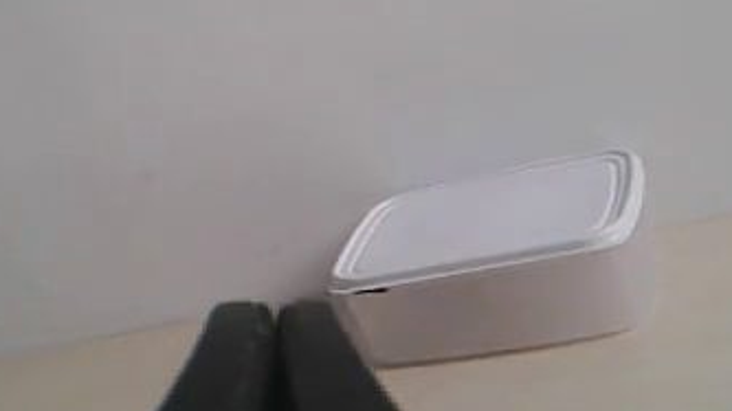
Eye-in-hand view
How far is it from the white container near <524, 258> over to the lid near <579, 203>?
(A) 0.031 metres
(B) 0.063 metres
B

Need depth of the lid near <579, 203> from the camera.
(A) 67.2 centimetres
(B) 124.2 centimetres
A

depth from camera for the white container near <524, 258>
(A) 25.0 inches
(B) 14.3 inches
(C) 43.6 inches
A

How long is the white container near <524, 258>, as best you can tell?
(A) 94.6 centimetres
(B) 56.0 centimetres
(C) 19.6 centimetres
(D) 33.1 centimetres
C

